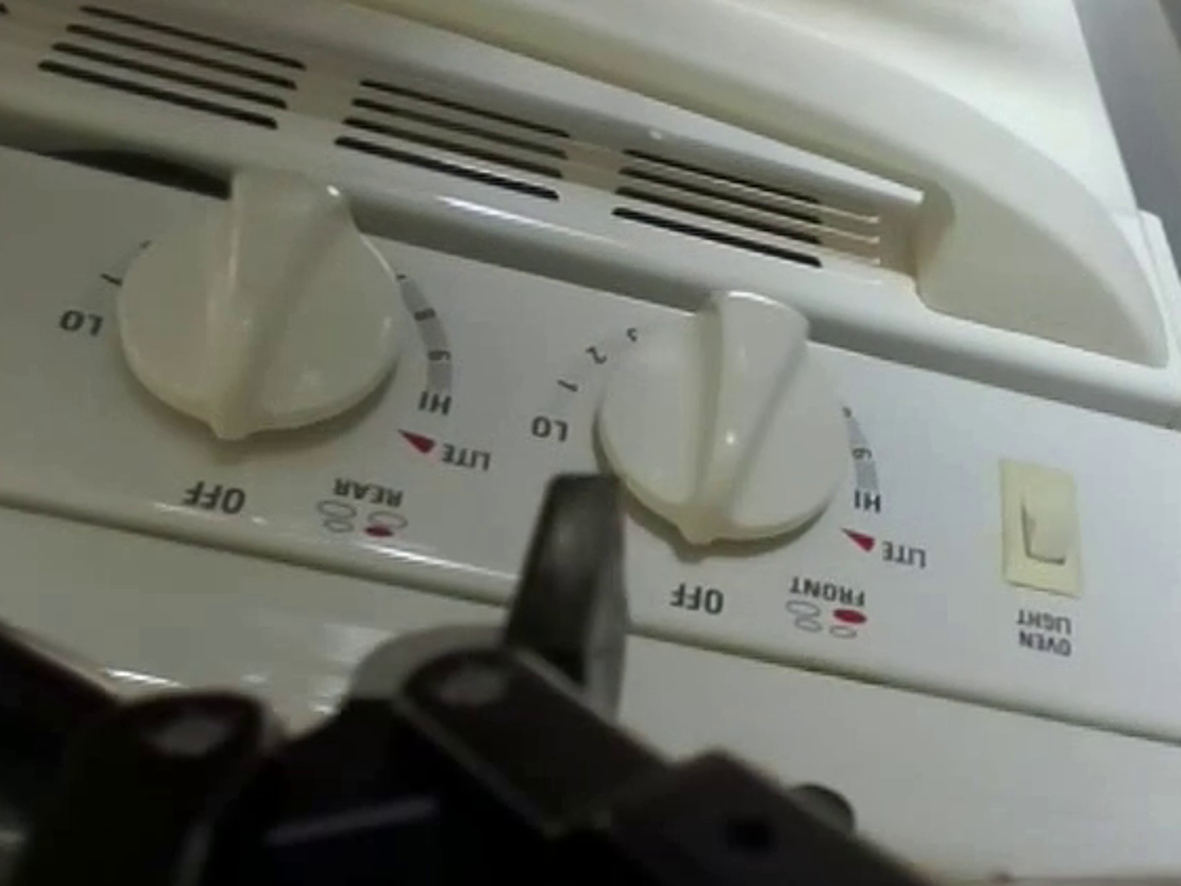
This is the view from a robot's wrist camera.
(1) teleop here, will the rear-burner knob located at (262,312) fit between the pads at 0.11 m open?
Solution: Yes
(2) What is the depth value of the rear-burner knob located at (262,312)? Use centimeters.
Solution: 27.7
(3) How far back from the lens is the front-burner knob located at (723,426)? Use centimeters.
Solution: 29.4
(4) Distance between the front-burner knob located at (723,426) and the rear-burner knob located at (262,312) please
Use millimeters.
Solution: 87
